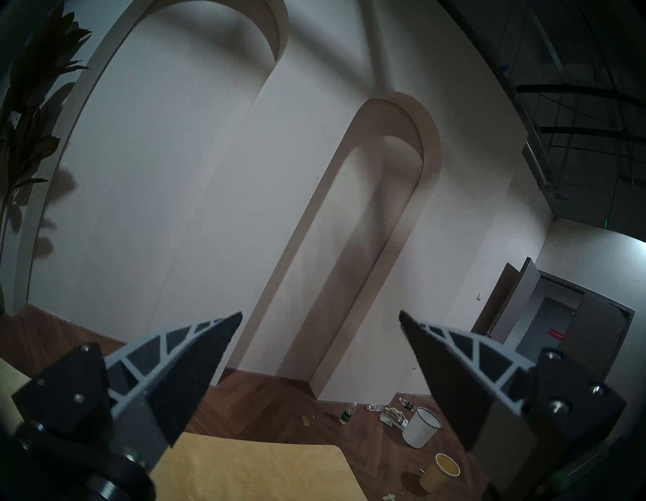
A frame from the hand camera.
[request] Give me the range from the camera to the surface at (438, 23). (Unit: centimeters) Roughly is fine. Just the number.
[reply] 136
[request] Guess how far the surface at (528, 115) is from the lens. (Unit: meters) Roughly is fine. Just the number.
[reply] 2.01
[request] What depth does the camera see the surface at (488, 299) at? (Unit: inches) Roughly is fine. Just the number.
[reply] 109
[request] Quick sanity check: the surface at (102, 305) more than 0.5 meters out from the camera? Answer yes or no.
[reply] yes
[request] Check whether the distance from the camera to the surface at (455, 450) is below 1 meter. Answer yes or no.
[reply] no
